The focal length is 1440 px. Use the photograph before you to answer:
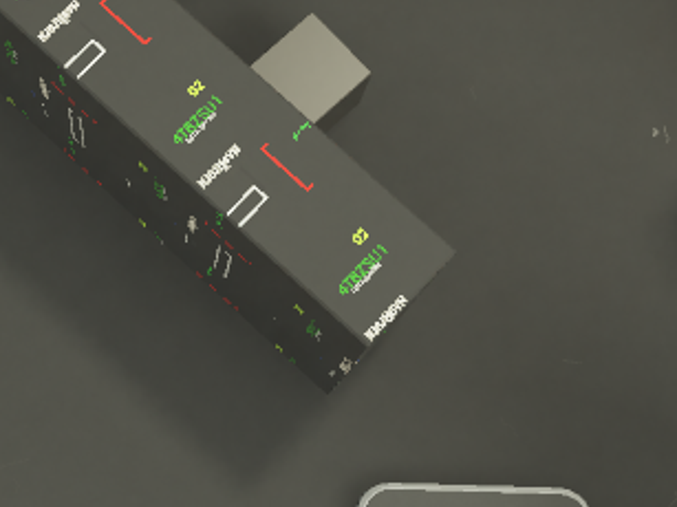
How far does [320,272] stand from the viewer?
38.6 cm

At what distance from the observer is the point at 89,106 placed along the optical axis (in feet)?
1.320

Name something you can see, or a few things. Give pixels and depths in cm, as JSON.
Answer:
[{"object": "box", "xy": [188, 135], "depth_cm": 39.1}, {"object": "block", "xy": [314, 73], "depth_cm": 46.2}]

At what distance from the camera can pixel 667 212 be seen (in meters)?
0.495

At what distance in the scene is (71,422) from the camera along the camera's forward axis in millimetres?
452

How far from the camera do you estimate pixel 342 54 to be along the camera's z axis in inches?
18.30

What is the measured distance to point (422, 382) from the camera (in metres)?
0.470

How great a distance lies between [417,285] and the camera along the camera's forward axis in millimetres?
389

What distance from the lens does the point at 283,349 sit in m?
0.460
